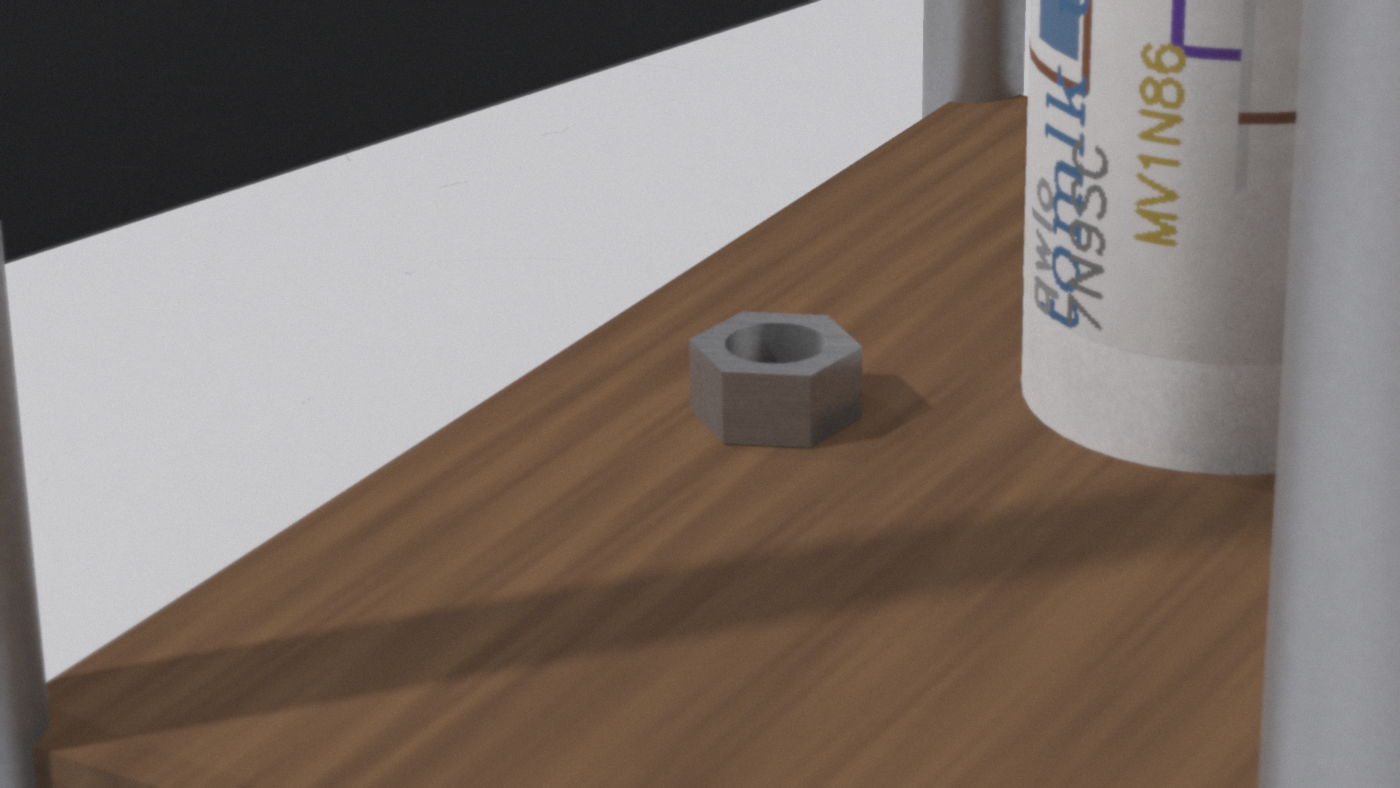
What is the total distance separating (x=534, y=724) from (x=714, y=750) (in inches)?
0.81

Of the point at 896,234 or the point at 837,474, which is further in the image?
the point at 896,234

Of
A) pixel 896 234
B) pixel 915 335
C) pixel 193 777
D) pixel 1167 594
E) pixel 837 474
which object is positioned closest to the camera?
pixel 193 777

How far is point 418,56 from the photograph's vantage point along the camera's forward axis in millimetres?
3239

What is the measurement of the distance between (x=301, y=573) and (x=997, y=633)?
0.271 feet

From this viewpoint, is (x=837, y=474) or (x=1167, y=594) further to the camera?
(x=837, y=474)

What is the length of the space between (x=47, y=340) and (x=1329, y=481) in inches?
11.24

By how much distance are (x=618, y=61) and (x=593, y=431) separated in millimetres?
2770

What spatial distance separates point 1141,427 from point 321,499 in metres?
0.11

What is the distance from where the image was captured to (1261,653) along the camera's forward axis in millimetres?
410

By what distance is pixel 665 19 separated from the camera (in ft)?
10.90

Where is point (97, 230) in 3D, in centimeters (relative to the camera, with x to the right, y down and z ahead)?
(-47.3, -12.8, 287.1)

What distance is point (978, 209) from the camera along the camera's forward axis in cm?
53.5

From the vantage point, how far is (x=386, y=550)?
0.44 metres

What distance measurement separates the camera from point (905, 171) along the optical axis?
0.55m

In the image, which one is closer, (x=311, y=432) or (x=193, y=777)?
(x=193, y=777)

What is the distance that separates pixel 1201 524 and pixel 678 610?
0.07m

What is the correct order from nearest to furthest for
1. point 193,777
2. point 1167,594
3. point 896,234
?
point 193,777 < point 1167,594 < point 896,234

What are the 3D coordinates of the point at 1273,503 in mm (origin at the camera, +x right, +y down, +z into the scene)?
(70, 13, 445)

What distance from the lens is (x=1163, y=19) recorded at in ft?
1.41

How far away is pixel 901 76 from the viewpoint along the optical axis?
63.4 cm

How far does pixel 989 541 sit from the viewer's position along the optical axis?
17.19 inches

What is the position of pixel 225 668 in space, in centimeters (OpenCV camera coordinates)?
(-5.3, 3.1, 41.0)
